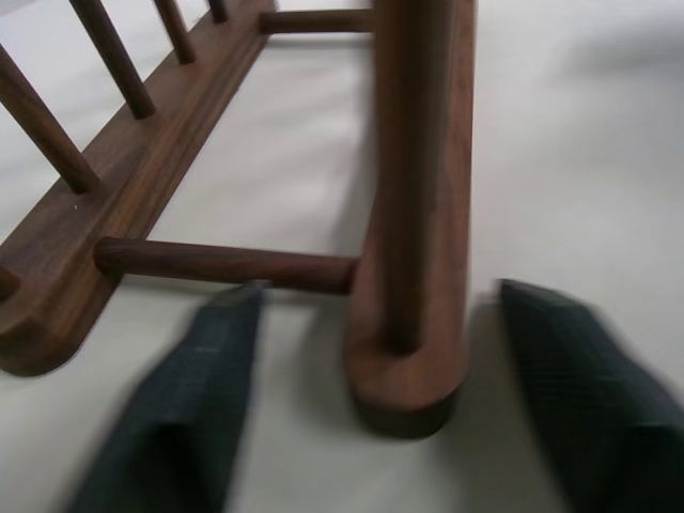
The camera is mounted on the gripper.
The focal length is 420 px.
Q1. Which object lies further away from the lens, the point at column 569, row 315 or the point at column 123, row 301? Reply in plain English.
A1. Comparing the point at column 569, row 315 with the point at column 123, row 301, the object at greater depth is the point at column 123, row 301.

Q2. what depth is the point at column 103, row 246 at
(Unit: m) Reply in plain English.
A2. The range from the camera to the point at column 103, row 246 is 0.121 m.

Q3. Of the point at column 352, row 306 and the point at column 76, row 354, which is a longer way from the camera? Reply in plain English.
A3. Of the point at column 352, row 306 and the point at column 76, row 354, the one with the larger depth is the point at column 76, row 354.

